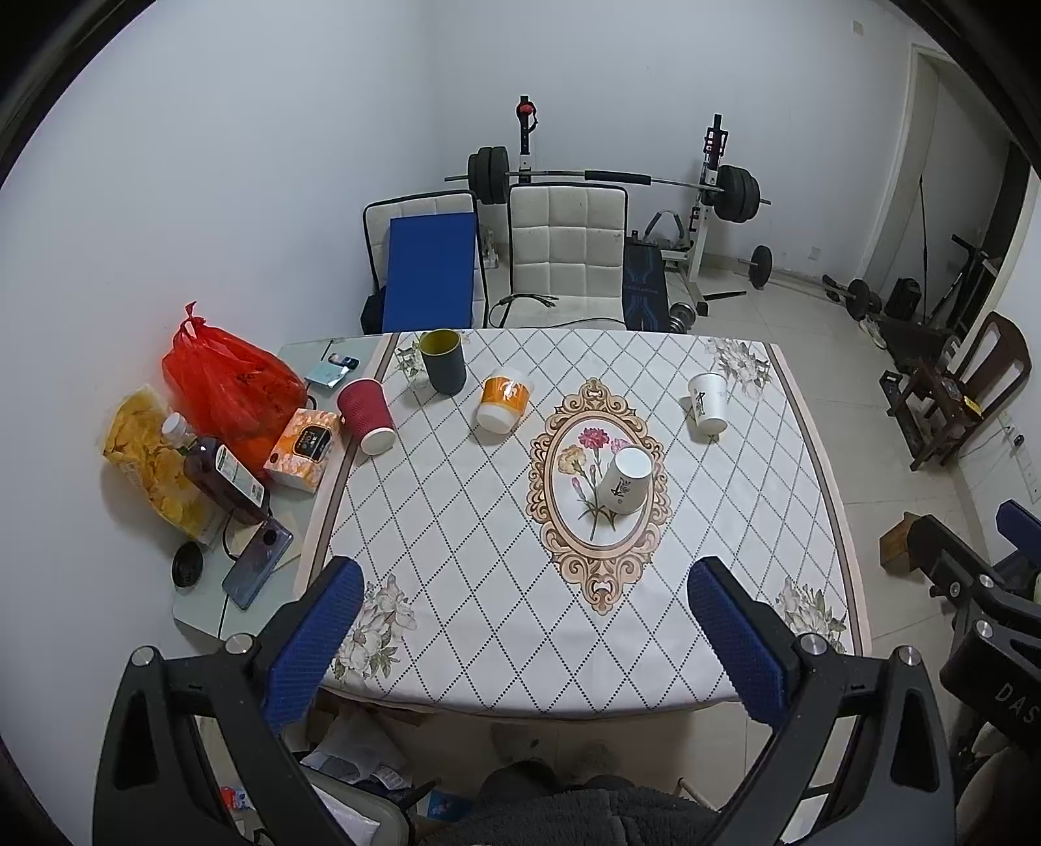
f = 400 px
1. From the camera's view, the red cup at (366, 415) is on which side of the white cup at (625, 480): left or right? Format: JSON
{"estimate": "left"}
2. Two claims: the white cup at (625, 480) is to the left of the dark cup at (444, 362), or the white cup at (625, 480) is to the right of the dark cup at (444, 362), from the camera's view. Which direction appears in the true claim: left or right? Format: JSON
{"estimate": "right"}
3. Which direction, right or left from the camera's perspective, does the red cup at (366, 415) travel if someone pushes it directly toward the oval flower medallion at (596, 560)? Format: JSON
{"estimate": "right"}
